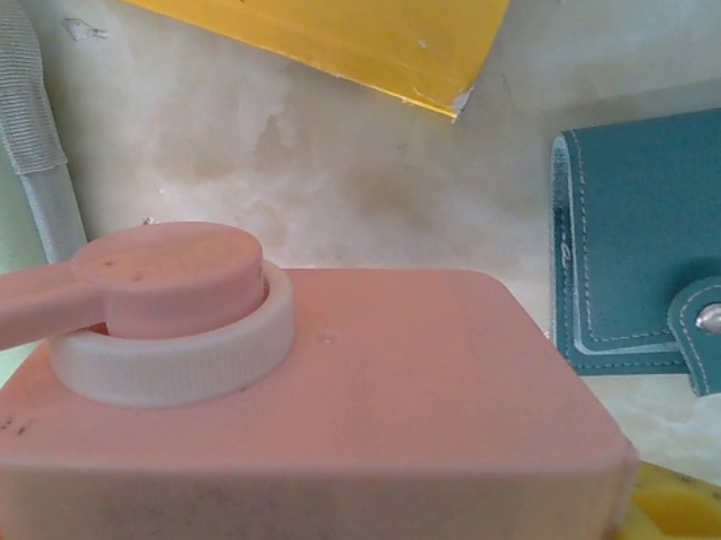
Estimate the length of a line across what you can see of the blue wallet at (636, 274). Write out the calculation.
Actual size ≈ 7.9 cm
Edge pixels: (636, 123), (636, 373)
Size in pixels = 373 - 123 = 250 px
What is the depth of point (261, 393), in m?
0.065
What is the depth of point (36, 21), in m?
0.179
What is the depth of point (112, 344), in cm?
6.3
